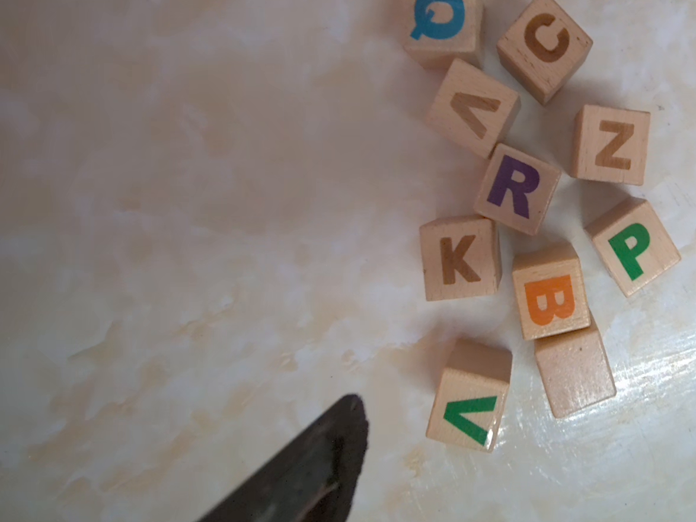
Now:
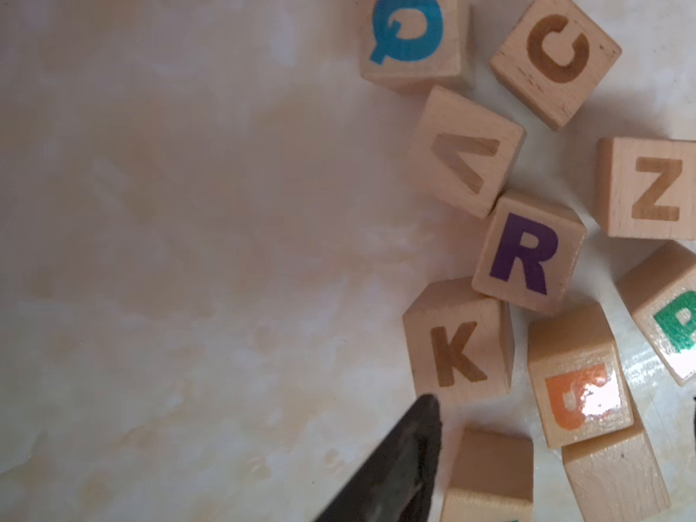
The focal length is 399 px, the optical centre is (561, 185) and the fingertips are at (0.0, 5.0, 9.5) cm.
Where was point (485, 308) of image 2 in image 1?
[482, 226]
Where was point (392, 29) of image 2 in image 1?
[427, 16]
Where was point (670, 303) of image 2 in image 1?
[621, 231]
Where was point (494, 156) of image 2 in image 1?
[496, 111]
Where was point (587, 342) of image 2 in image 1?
[558, 258]
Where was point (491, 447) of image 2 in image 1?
[478, 350]
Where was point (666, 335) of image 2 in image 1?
[617, 256]
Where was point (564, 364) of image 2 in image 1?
[539, 273]
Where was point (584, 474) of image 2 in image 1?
[550, 361]
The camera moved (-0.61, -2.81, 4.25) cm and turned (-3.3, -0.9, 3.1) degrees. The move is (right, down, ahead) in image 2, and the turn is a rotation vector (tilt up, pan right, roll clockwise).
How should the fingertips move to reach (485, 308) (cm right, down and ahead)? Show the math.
In image 1: (482, 226)
Lens distortion: small
With the camera's turn undone = (482, 226) rotated by (3.3, 0.9, -3.1) degrees = (491, 207)
Parallax in y = 207 − 308 = -101 px
Pixels from centre = 207 − 185 = 22 px
Depth = (focal length × move down − pixels from centre × move ahead) ÷ parallax = (399 × (-2.81) − 22 × 4.25) ÷ (-101) = (-1121.19 − 93.5) ÷ (-101) = -1214.69 ÷ (-101) = 12.0 cm
Right of the camera ≈ -2.3 cm
Down from the camera ≈ 3.5 cm
Offset = (right, down, depth) − fingertips = (-2.3, 3.5, 12.0) − (0.0, 5.0, 9.5) = (-2.3, -1.5, 2.5) cm
Between the fingers? no
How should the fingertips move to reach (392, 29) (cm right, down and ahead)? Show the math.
In image 1: (427, 16)
Lens distortion: small, but non-square pixels can throw off triangulation
Depth ≈ 11.7 cm
Right of the camera ≈ -5.0 cm
Down from the camera ≈ -4.3 cm
Offset = (right, down, depth) − fingertips = (-5.0, -4.3, 11.7) − (0.0, 5.0, 9.5) = (-5.0, -9.3, 2.2) cm
Between the fingers? no
